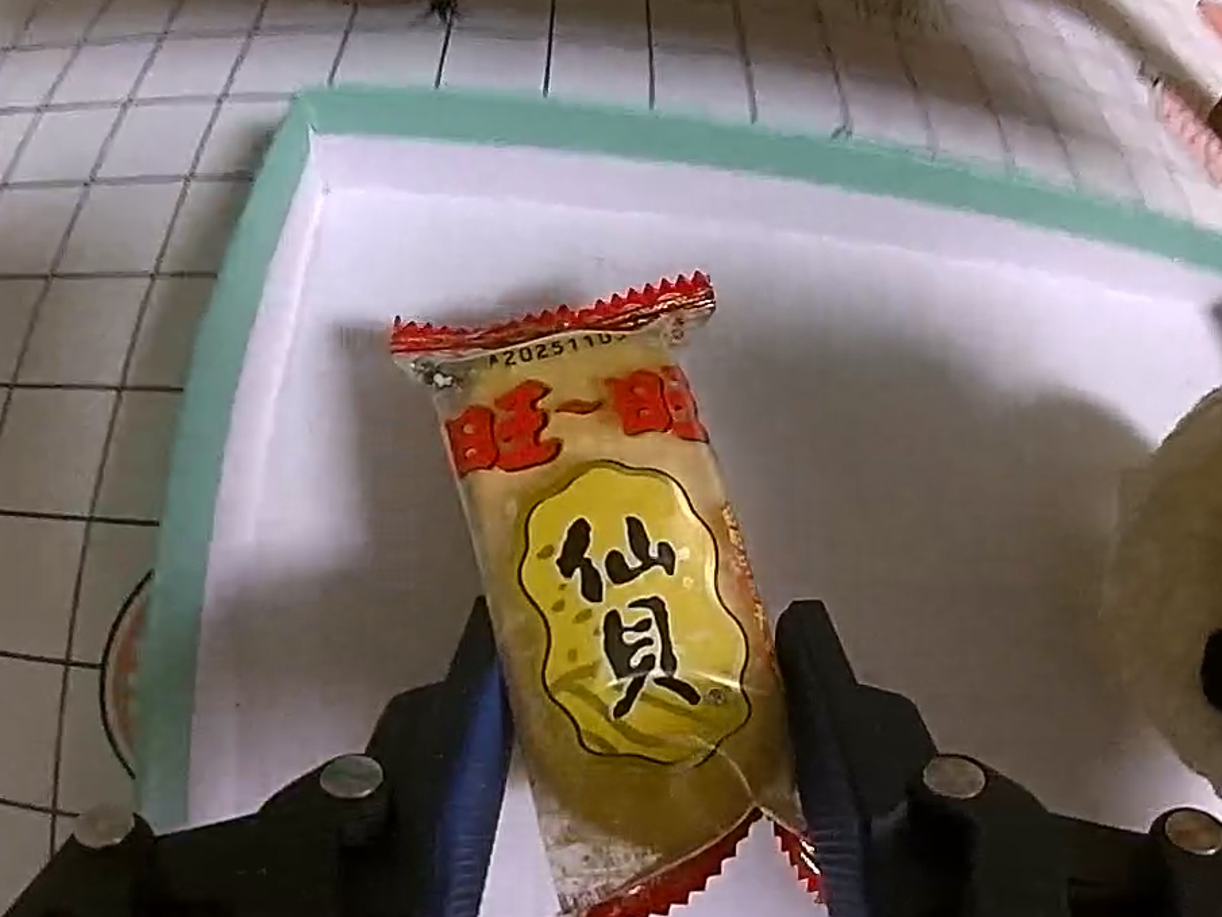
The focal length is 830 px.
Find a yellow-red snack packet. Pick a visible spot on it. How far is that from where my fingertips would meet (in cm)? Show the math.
Where the fingertips would meet: pixel (642, 625), depth ~ 13.1 cm
Yellow-red snack packet: pixel (633, 631), depth ~ 10.5 cm
Forward = object depth - fingertip depth = 10.5 - 13.1 = -2.6 cm
Right of the fingertips ~ -0.1 cm
Down from the fingertips ~ -0.6 cm
Straight-line distance = sqrt(forward**2 + right**2 + down**2) = sqrt((-2.6)**2 + (-0.1)**2 + (-0.6)**2) = 2.7 cm
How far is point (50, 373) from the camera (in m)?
0.15
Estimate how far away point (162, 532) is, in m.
0.11
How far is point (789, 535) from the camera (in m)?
0.16
